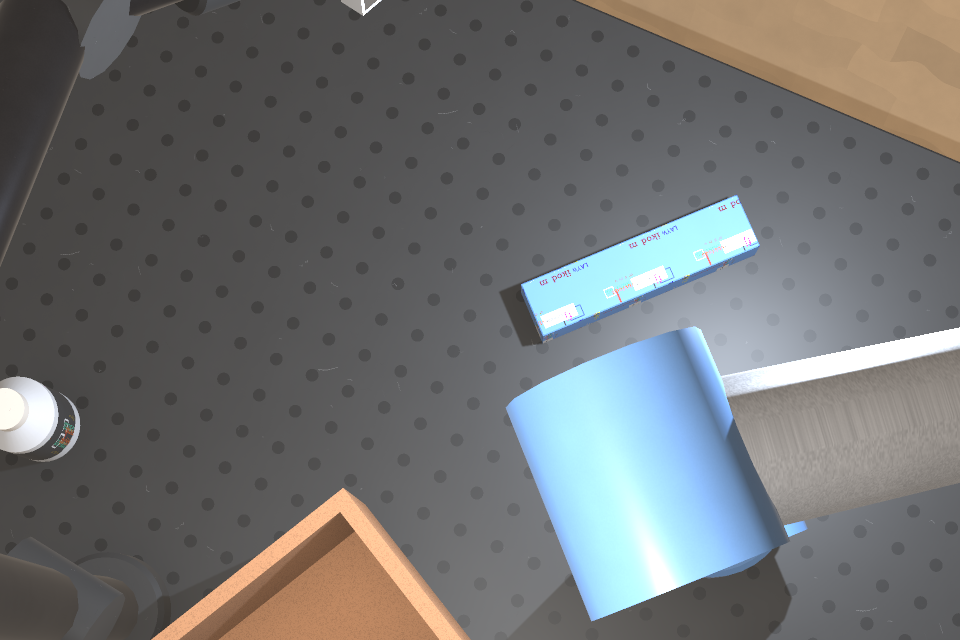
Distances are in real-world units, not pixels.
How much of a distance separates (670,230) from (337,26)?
0.316m

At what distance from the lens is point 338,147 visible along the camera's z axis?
148.5 centimetres

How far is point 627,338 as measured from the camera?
1454 mm

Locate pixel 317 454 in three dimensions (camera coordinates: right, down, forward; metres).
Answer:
(-0.125, 0.104, 1.446)

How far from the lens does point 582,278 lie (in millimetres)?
1424

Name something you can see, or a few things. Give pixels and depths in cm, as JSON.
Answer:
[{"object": "bottle", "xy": [36, 420], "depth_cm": 136.3}]

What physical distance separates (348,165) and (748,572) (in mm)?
443

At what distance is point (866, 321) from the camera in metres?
1.451

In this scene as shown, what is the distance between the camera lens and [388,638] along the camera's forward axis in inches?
55.84

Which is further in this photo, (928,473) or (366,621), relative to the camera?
(366,621)

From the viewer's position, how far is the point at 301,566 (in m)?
1.387

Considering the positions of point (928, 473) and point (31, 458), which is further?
point (31, 458)

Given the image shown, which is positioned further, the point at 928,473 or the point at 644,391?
the point at 928,473

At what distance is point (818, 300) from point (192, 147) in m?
0.506

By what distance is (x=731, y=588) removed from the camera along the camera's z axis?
1420 mm

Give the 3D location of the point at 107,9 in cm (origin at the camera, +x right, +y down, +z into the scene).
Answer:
(-20.1, -16.7, 101.3)

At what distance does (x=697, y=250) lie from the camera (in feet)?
4.674

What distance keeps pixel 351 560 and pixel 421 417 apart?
122mm
